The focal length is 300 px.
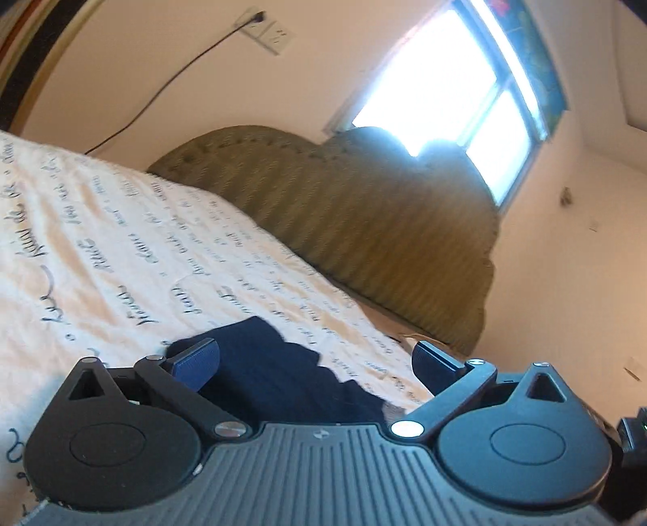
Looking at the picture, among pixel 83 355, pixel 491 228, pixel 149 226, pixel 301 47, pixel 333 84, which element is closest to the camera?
pixel 83 355

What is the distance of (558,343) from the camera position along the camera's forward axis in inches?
59.57

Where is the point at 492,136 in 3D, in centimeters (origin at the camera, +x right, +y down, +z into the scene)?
(89.9, -70.7, 126.3)

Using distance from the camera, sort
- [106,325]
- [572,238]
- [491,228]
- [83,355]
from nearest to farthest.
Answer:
[83,355], [106,325], [491,228], [572,238]

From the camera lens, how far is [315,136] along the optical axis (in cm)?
89.3

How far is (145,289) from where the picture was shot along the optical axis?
217mm

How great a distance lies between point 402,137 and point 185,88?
80.7 cm

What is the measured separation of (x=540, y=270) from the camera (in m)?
1.809

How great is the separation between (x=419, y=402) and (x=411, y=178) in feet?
2.858

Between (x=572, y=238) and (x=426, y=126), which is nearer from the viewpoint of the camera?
(x=426, y=126)

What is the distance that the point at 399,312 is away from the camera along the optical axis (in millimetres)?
1352

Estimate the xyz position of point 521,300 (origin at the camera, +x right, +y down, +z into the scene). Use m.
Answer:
(1.477, 0.198, 1.847)

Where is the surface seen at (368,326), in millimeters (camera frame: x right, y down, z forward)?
(96, 105, 583)

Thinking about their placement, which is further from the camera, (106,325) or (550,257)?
(550,257)

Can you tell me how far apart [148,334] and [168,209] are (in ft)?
0.918

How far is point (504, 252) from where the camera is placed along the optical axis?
162.5 centimetres

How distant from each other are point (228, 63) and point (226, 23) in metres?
0.129

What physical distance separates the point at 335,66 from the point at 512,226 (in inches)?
55.60

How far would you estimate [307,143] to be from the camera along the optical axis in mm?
850

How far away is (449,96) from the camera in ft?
3.536

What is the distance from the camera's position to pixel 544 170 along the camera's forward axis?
1.540 meters

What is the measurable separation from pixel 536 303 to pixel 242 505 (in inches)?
91.61
